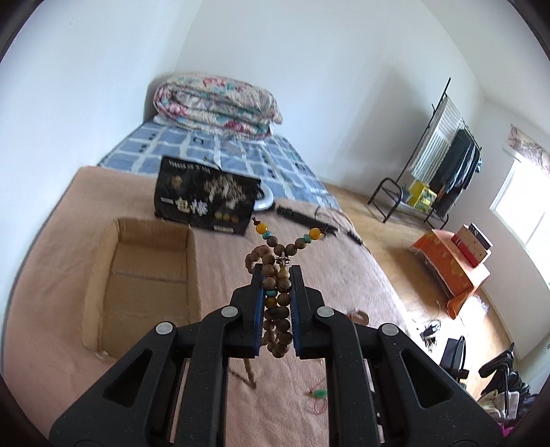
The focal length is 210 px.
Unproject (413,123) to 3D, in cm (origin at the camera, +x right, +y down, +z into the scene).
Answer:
(155.0, -104.5, 185.0)

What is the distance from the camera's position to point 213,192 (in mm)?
457

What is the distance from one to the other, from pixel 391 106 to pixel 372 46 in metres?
0.652

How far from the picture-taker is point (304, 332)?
0.071 meters

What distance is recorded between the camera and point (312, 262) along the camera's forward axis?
0.542m

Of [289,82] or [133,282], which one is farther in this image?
[289,82]

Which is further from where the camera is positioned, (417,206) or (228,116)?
(417,206)

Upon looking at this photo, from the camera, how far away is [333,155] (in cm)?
193.8

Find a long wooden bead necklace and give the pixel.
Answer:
(277, 296)

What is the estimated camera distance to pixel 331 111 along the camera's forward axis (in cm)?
164.9

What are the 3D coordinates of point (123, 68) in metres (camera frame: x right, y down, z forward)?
(-0.535, -0.522, 0.457)

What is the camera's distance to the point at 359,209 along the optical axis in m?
1.908

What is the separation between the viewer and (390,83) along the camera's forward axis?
1526mm

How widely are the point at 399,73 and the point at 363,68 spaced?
0.452 metres

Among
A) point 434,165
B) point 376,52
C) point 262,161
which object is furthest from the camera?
point 434,165

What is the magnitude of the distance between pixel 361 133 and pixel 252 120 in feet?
4.068

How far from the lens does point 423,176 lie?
1.824 metres

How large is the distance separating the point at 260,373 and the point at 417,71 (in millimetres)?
2607
